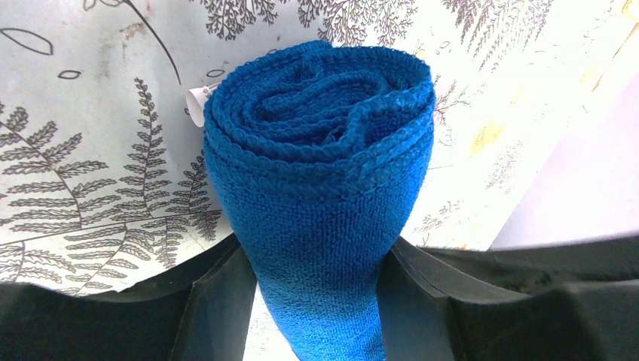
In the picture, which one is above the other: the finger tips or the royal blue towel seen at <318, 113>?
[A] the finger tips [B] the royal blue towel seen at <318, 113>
[B]
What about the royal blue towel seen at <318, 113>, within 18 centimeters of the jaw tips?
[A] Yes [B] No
[A]
